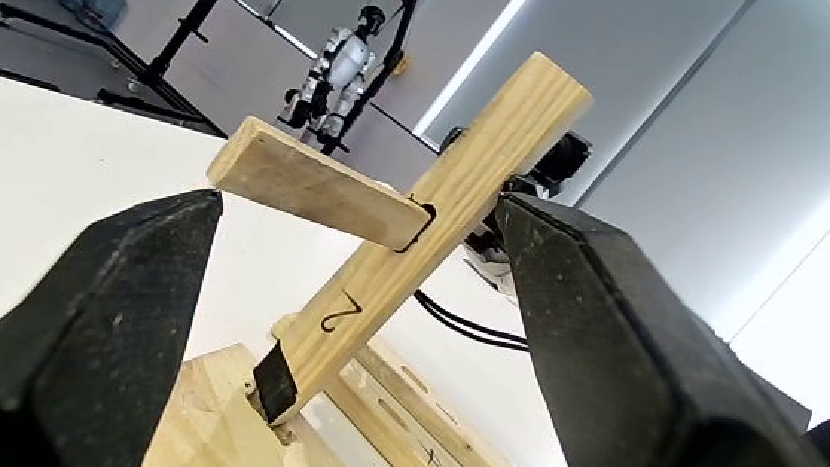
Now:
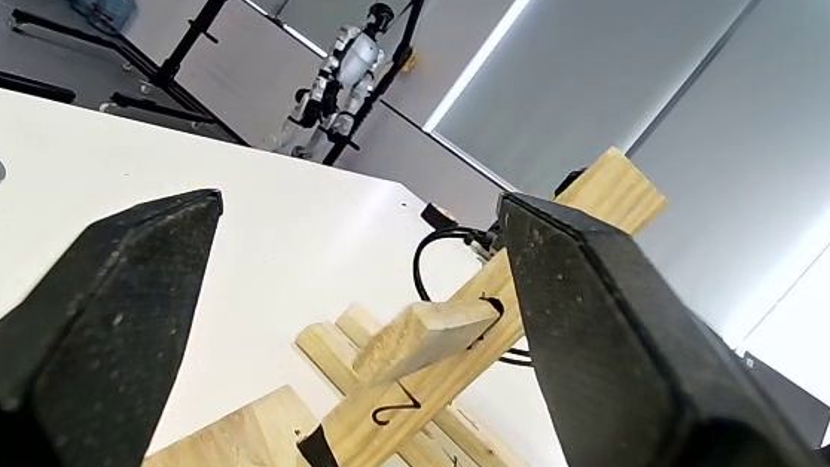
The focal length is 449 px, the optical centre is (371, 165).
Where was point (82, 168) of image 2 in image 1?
[53, 151]
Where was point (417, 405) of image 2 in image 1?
moved
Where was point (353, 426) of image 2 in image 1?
moved
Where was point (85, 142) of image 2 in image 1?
[58, 125]
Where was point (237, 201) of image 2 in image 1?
hidden
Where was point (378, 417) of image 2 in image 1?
moved
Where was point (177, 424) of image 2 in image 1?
hidden
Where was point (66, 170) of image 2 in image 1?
[35, 151]
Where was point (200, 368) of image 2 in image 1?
hidden
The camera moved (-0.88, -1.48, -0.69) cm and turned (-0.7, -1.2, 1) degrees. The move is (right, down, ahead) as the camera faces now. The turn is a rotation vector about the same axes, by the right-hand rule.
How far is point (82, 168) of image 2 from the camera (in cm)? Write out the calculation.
In image 1: (53, 151)
Lens distortion: small
With the camera's turn undone = (53, 151) rotated by (0.7, 1.2, -1) degrees = (67, 151)
Parallax in y = 151 - 168 = -17 px
Pixels from centre = 151 - 165 = -14 px
Depth = (focal length × move down - pixels from centre × move ahead) / parallax = (449 × (-1.48) - (-14) × (-0.69)) / (-17) = (-664.52 - 9.66) / (-17) = -674.18 / (-17) = 39.7 cm
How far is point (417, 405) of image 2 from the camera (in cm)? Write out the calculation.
In image 1: it moved, so can't triangulate
Estimated depth ≈ 23.1 cm
